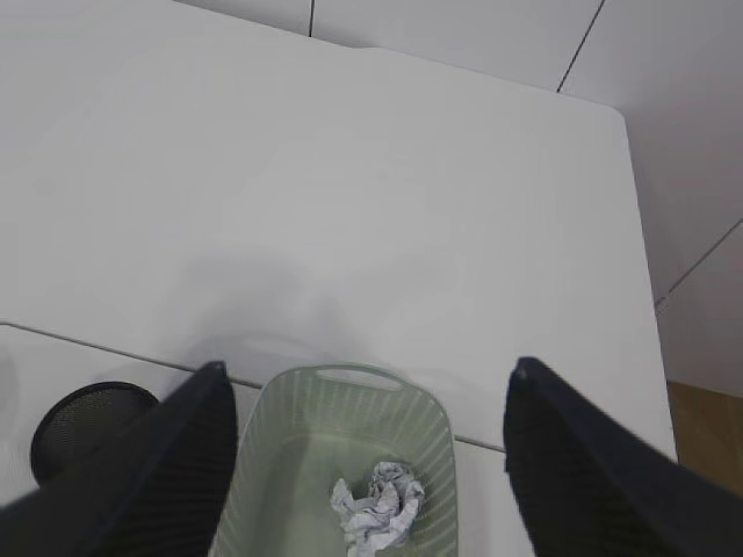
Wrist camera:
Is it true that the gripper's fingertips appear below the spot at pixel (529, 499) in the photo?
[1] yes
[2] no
[2] no
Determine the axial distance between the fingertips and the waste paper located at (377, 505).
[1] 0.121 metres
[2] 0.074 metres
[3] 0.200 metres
[3] 0.200 metres
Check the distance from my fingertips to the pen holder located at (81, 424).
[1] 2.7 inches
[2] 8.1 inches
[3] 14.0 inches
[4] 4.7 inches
[3] 14.0 inches
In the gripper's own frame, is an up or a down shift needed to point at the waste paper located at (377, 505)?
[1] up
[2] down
[2] down
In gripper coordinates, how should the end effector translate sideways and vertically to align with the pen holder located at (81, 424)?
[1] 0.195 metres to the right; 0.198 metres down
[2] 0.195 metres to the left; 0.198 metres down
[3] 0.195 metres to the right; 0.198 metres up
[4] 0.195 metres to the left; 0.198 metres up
[2] 0.195 metres to the left; 0.198 metres down
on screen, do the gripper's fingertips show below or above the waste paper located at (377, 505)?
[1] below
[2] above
[2] above
